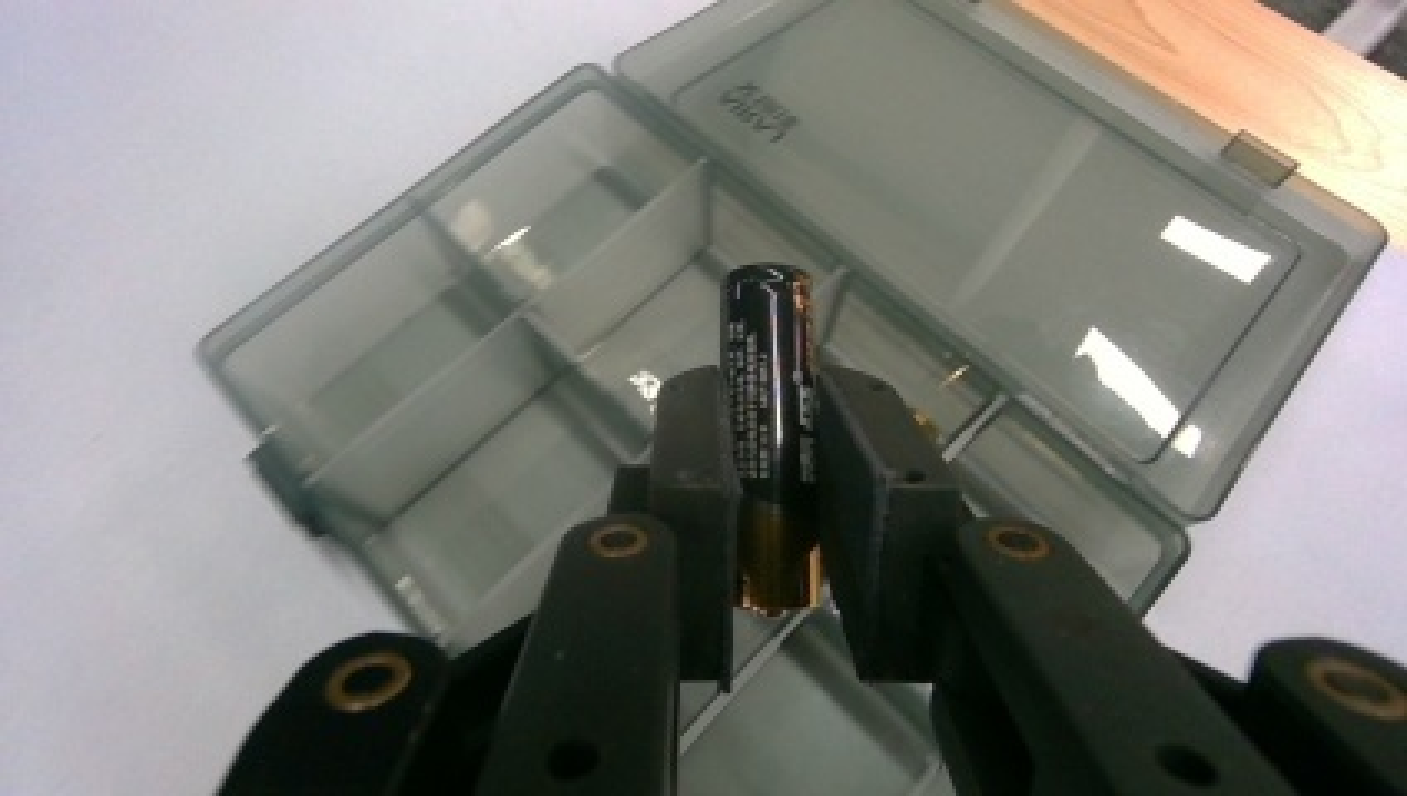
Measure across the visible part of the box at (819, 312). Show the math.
Physical span ~ 32.1 cm
Edge pixels: (203, 348), (1359, 281)
Span in the image = sqrt((1359 - 203)**2 + (348 - 281)**2) = 1158 px
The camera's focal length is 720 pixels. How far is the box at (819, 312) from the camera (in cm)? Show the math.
Distance from the camera = focal length * physical span / span in the image = 720 * 32.1 / 1158 = 20.0 cm
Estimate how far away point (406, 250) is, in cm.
20.0
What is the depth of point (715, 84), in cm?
23.9
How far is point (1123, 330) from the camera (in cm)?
21.2
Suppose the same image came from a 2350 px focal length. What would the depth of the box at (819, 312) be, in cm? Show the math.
Distance from the camera = focal length * physical span / span in the image = 2350 * 32.1 / 1158 = 65.1 cm
